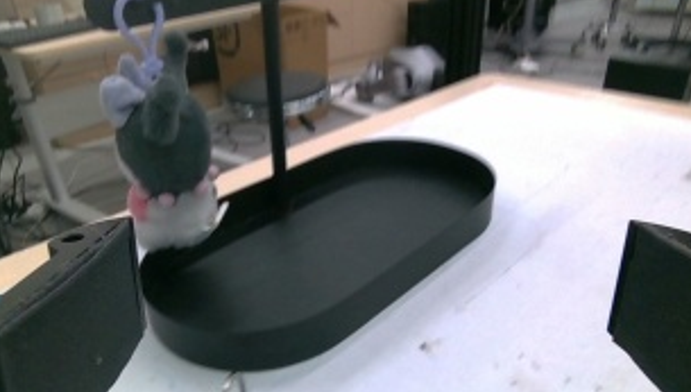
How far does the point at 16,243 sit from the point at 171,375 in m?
1.597

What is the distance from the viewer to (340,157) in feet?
1.509

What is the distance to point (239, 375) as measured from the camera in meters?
0.263

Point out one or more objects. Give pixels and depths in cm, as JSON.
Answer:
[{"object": "stand", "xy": [270, 84], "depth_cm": 36.2}, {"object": "plush", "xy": [161, 148], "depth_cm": 26.9}, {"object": "black tray", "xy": [322, 268], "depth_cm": 34.5}]

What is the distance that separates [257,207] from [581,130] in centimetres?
37.7

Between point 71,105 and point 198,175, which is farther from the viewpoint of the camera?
point 71,105

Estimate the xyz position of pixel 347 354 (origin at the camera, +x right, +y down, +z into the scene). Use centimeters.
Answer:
(0.1, 8.9, 27.4)

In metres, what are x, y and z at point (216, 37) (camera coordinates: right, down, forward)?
(-0.631, -0.772, 2.395)

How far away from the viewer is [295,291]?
324 mm

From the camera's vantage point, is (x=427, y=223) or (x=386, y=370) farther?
(x=427, y=223)

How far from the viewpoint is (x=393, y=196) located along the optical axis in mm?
435

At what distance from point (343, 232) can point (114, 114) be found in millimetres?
189

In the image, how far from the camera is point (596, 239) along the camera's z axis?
369 millimetres

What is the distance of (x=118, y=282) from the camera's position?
80mm

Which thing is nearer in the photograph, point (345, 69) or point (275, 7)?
point (275, 7)

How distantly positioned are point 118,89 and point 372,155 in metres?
0.262

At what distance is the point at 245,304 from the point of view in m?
0.313

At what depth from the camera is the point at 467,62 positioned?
61.01 inches
